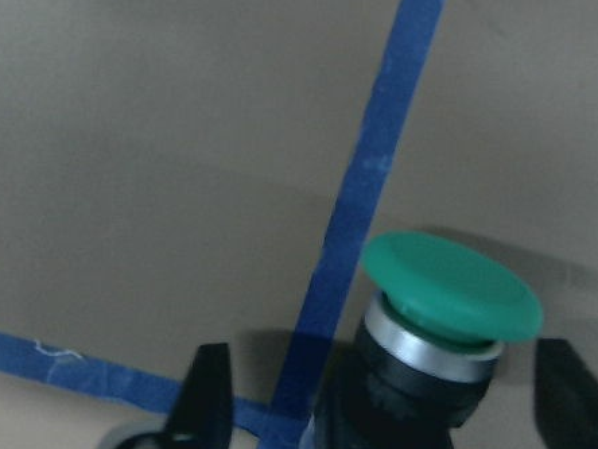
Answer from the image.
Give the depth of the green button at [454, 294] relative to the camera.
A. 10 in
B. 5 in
B
